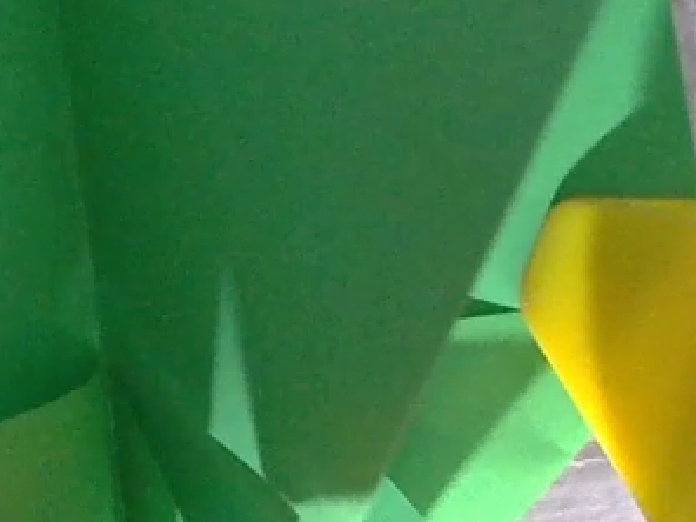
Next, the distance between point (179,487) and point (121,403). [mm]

13

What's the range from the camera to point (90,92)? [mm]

96

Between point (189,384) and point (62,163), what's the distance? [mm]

28

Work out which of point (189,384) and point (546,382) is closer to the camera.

point (189,384)

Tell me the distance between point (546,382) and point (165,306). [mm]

58

